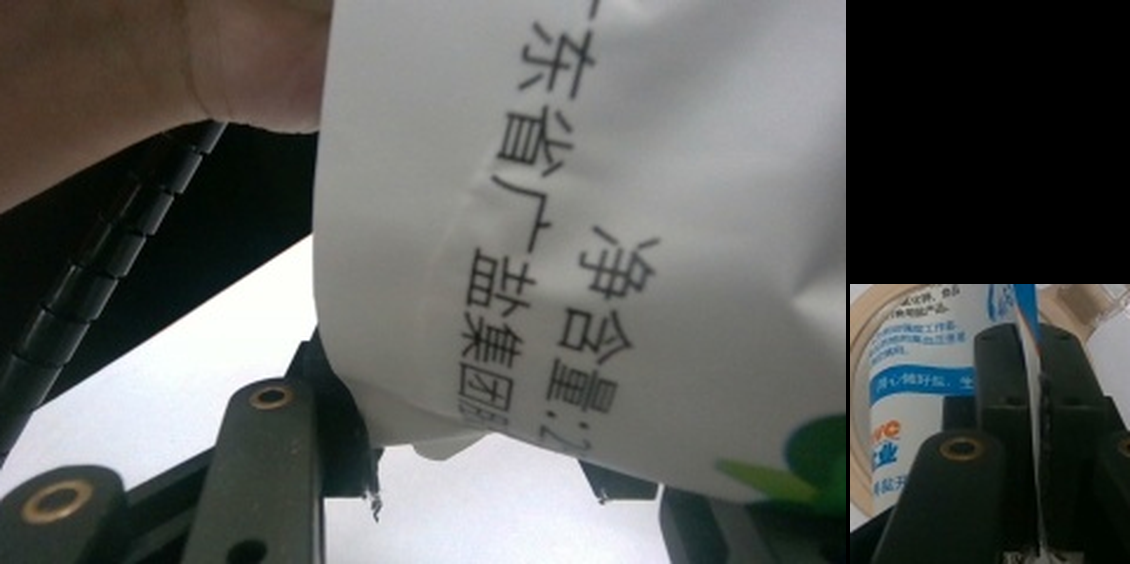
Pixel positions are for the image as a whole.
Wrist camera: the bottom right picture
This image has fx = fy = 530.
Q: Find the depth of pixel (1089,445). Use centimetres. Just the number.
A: 8.5
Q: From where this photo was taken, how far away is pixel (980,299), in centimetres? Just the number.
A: 12.8
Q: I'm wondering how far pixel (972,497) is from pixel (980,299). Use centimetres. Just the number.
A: 7.1
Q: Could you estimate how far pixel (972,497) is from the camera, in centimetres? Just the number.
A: 6.9
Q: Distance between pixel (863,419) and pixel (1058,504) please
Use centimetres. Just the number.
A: 6.8
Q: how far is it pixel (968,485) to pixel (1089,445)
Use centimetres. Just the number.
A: 2.3
